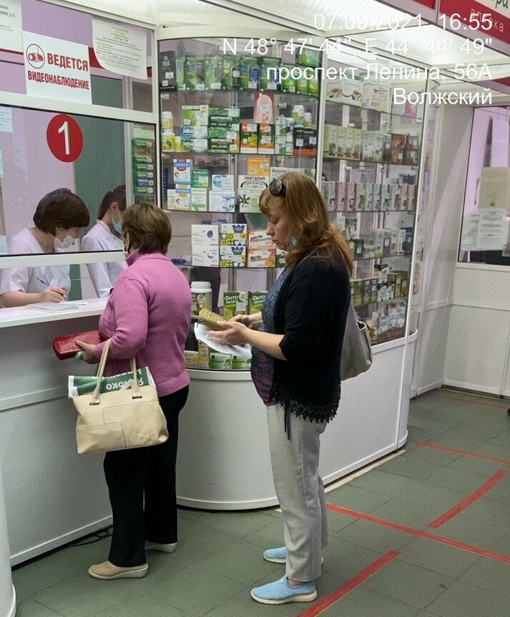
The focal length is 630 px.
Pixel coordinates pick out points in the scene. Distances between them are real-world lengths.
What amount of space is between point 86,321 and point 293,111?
156 cm

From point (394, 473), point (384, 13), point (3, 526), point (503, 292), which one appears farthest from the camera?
point (503, 292)

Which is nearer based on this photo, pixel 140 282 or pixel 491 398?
pixel 140 282

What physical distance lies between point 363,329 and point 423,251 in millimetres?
2484

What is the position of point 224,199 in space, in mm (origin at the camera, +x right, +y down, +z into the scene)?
(-161, -581, 3359)

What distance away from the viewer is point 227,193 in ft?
11.0

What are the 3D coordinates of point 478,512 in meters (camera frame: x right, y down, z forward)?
(1.27, 1.15, 3.56)

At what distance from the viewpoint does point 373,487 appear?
386 cm

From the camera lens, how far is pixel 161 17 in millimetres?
3266

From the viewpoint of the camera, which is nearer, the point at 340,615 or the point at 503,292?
the point at 340,615

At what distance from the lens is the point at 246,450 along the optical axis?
3.46 m

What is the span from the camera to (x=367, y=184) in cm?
395

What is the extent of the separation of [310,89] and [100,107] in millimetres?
1130

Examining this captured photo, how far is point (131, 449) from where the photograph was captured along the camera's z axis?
275 cm

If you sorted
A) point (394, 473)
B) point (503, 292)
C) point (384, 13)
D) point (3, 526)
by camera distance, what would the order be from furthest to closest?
point (503, 292)
point (394, 473)
point (384, 13)
point (3, 526)

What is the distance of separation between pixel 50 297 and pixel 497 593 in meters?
2.43

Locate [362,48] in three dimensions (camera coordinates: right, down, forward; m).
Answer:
(0.63, -1.52, 3.67)

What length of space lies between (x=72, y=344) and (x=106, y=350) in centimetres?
24

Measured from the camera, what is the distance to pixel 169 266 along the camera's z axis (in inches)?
110

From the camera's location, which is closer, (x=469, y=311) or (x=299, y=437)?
(x=299, y=437)

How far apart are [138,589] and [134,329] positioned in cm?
115

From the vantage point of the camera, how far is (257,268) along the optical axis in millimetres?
3479

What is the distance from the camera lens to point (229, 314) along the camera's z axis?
11.4 ft
